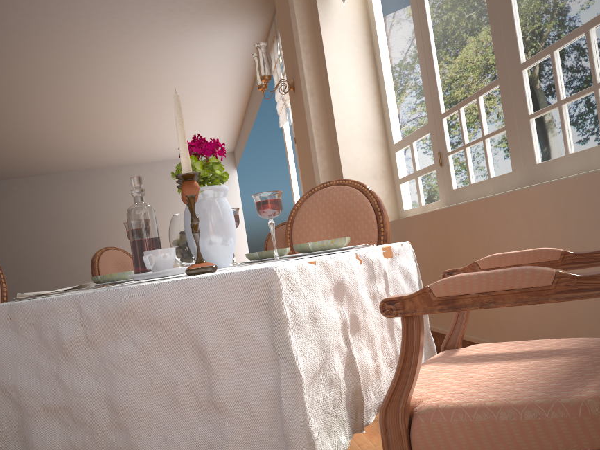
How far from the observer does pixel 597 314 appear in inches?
78.8

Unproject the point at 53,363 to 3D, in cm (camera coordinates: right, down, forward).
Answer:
(-41, 23, 102)

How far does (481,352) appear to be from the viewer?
126 centimetres

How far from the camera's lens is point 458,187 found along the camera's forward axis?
10.7 feet

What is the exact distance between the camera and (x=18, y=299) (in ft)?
57.5

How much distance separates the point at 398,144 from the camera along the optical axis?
13.4 feet

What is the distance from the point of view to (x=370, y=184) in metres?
4.26

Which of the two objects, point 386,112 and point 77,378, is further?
point 386,112

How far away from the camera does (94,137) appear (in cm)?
1420

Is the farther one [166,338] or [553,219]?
[553,219]

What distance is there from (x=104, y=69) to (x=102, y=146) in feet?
19.0

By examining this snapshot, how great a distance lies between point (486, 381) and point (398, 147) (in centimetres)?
320

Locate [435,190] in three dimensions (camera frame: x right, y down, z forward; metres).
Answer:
(0.79, -0.20, 3.60)

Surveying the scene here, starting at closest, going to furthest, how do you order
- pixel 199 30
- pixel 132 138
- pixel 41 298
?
pixel 41 298 < pixel 199 30 < pixel 132 138

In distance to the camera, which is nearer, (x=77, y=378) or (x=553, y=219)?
(x=77, y=378)

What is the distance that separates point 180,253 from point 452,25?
227cm

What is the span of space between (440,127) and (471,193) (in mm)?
467

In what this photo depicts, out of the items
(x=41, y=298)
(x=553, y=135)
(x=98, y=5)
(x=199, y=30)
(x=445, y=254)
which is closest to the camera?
(x=41, y=298)

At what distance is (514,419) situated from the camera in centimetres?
87

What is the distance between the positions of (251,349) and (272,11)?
326 inches

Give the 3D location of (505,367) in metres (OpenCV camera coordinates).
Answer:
(0.37, 0.26, 1.10)

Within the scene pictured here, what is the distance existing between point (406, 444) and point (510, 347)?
17.5 inches

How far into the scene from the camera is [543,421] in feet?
2.80
